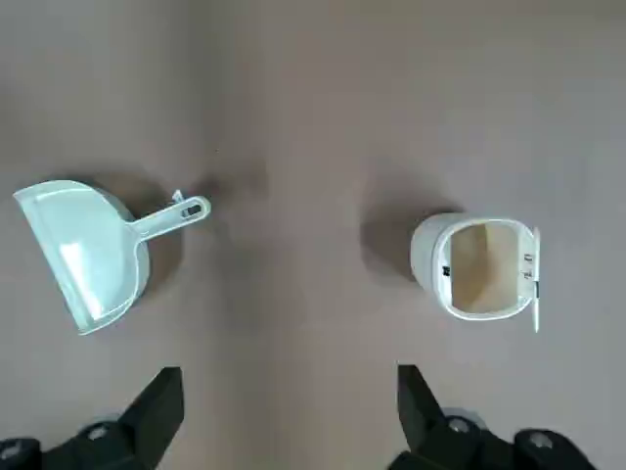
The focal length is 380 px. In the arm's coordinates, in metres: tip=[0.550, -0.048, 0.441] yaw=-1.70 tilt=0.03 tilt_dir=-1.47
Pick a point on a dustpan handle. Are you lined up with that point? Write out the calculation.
Dustpan handle: at (190, 211)
Where the gripper would land: (301, 241)
Error right in the image: about -0.148 m
Error up in the image: about 0.051 m
Image right, in the arm's axes = (cos(yaw), sin(yaw)) = (cos(-1.70), sin(-1.70)) = (-0.129, -0.992)
Image up, in the arm's axes = (-sin(yaw), cos(yaw)) = (0.992, -0.129)
Move = error right * image right + error up * image up = -0.148 * (-0.129, -0.992) + 0.051 * (0.992, -0.129) = (0.070, 0.140) m
Target = tip + move = (0.550, -0.048) + (0.070, 0.140) = (0.620, 0.092) m
Length of the move = sqrt(0.070^2 + 0.140^2) = 0.157 m
Lined up (within 0.02 m)? 0.157 >= 0.02, so no
